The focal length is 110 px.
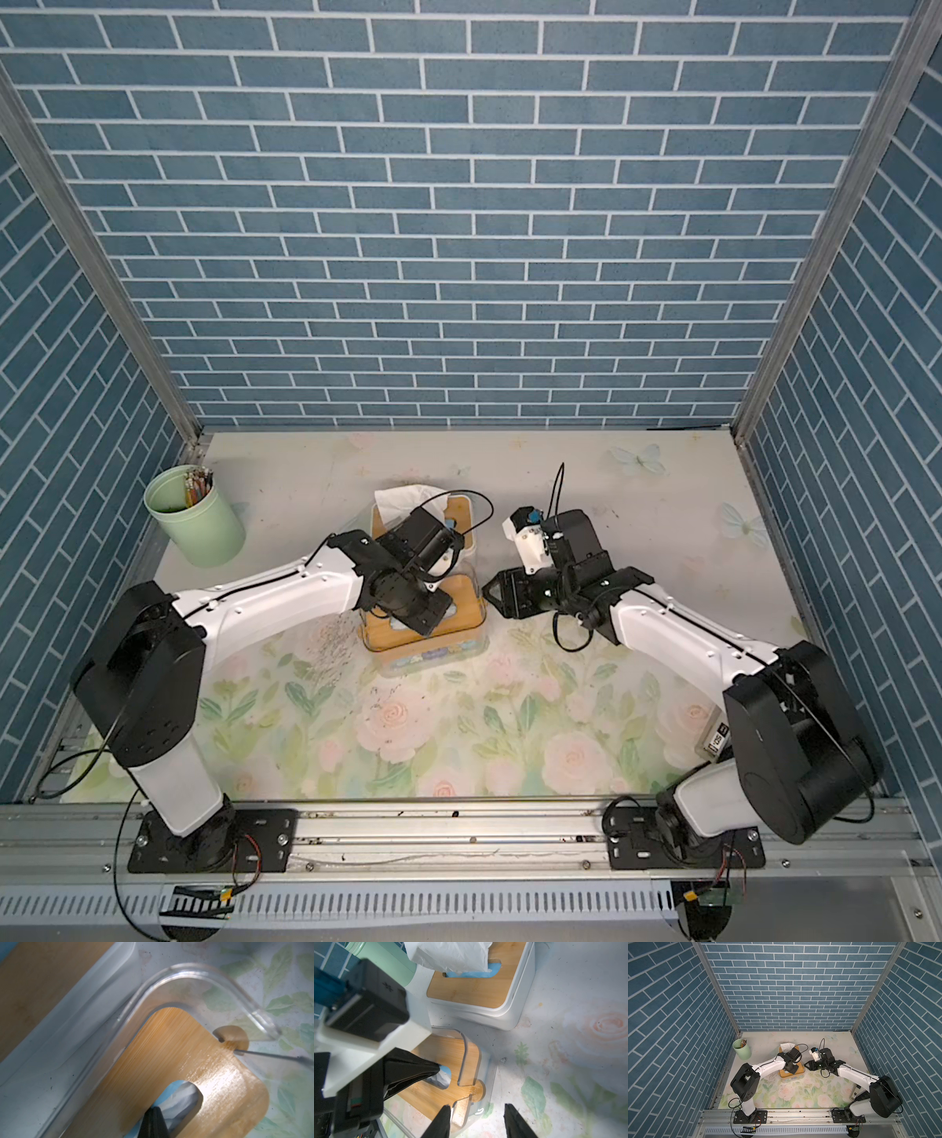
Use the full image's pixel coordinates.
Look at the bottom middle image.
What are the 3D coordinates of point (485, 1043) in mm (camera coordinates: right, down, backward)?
(28, 7, -224)

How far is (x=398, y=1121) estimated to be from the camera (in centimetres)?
29.4

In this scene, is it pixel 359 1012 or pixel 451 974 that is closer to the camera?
pixel 359 1012

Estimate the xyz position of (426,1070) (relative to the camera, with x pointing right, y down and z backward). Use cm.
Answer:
(-5.7, 3.7, -15.1)

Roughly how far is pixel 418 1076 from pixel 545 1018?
208mm

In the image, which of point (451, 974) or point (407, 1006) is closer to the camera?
point (407, 1006)

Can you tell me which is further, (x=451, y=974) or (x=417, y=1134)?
(x=417, y=1134)

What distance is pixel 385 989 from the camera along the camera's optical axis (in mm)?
67

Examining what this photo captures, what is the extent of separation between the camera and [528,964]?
16.1cm

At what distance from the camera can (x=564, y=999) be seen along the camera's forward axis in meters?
0.176

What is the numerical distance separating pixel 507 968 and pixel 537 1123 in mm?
203

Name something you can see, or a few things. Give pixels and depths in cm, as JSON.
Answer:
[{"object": "white sheet", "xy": [451, 954], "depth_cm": 16.1}, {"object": "white box", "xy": [513, 1012], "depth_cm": 16.7}]

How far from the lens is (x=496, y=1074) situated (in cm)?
19.8

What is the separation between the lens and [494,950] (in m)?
0.175

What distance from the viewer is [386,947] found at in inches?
13.97

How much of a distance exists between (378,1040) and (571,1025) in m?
0.225

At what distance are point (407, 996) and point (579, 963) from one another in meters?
0.251

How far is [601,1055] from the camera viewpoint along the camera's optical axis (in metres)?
0.140
